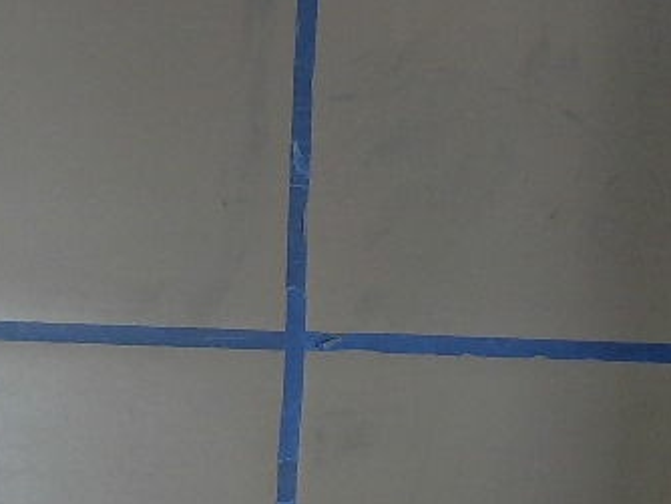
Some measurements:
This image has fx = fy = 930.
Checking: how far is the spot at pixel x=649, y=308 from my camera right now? 48.2 cm
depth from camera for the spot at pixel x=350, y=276 46.9 cm
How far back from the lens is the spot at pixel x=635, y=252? 48.0 cm
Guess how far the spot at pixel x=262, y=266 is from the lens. 46.4 cm
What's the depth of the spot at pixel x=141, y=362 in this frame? 46.1 cm
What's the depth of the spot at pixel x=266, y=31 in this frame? 45.9 cm
